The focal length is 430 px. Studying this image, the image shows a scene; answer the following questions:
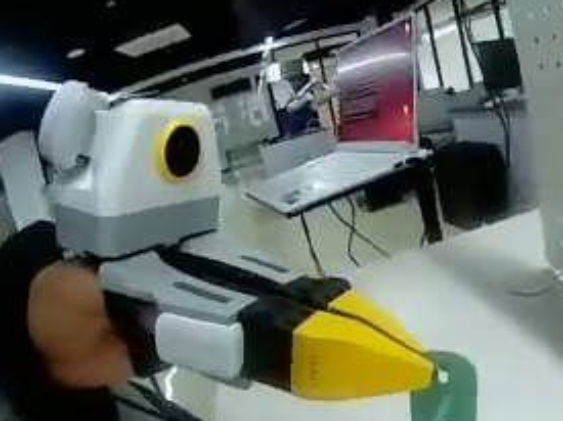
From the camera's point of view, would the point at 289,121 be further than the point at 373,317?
Yes

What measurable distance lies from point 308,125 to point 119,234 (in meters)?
5.014

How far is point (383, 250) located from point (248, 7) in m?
2.290

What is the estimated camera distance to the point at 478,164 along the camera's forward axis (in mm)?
2499

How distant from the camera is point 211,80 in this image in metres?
5.735

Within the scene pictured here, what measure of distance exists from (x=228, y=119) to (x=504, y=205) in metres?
4.156

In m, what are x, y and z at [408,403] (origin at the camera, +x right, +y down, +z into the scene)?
(0.093, 0.152, 0.305)

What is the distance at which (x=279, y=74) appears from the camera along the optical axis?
5.542 m

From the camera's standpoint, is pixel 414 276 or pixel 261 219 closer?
pixel 414 276

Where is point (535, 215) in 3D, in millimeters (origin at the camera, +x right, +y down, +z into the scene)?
(382, 4, 578)

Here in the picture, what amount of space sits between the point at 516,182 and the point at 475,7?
3.424m

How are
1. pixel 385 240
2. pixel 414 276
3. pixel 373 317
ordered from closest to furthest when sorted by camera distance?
1. pixel 373 317
2. pixel 414 276
3. pixel 385 240

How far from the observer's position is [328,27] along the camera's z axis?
18.869 feet

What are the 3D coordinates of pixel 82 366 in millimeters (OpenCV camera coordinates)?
(-104, 72, 191)

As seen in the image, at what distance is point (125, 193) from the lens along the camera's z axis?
16.3 centimetres

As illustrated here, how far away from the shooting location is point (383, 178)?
670mm

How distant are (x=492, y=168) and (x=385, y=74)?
2.032 metres

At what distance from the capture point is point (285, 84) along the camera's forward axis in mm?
5475

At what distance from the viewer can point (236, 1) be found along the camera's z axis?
0.947m

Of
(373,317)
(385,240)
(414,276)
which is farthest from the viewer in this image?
(385,240)

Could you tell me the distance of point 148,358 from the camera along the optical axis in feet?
0.580

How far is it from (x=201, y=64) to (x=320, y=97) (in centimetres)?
197.0

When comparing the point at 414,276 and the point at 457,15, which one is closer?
the point at 414,276
